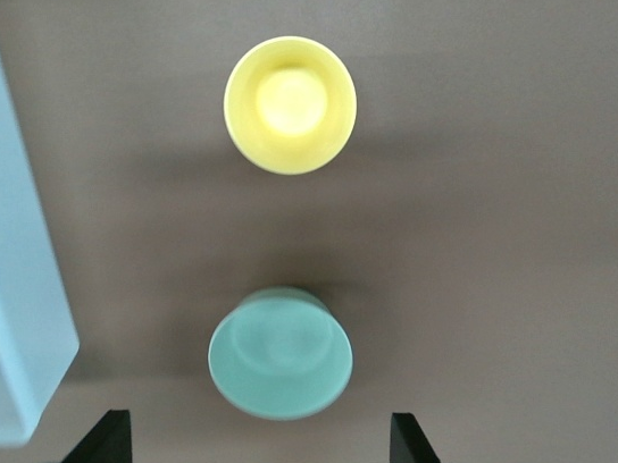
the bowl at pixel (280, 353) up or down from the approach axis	down
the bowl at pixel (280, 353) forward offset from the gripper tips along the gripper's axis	10 in
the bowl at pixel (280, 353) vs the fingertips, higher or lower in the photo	higher
